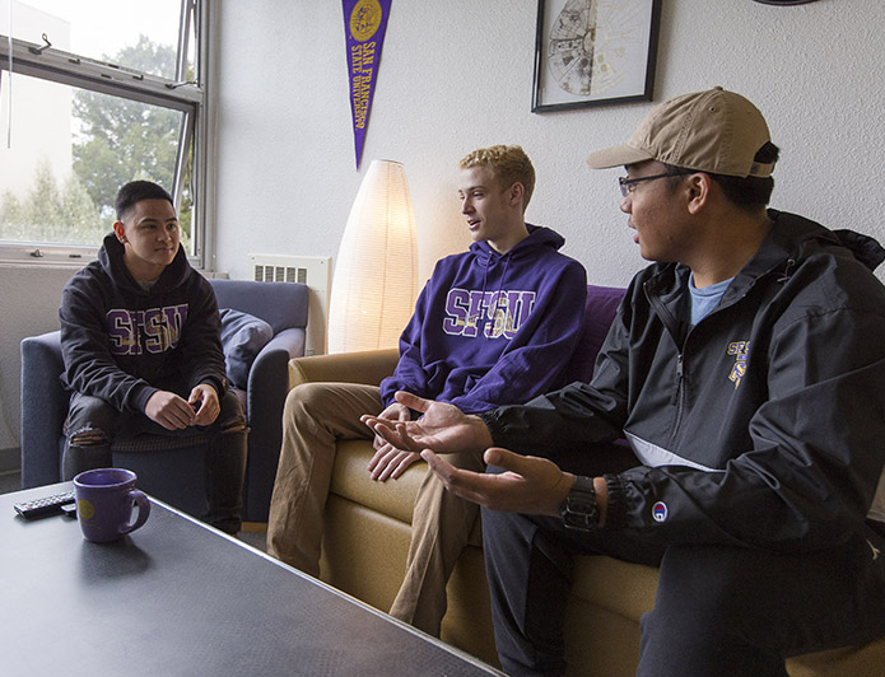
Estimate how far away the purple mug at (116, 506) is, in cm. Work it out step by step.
Edges: (74, 503), (150, 503)
Actual span across the line of sight ~ 12.4 cm
Apparent span = 150 - 74 = 76 px
Focal length ~ 640 px
Distance = focal length * actual span / apparent span = 640 * 12.4 / 76 = 104.4 cm
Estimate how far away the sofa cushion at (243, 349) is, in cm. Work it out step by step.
Edges: (244, 312), (244, 391)
Actual span across the line of sight ~ 29.5 cm
Apparent span = 391 - 312 = 79 px
Distance = focal length * actual span / apparent span = 640 * 29.5 / 79 = 239.0 cm
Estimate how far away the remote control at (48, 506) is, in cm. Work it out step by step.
Edges: (16, 514), (74, 499)
Actual span across the line of sight ~ 11.0 cm
Apparent span = sqrt((74 - 16)**2 + (514 - 499)**2) = 60 px
Distance = focal length * actual span / apparent span = 640 * 11.0 / 60 = 117.3 cm
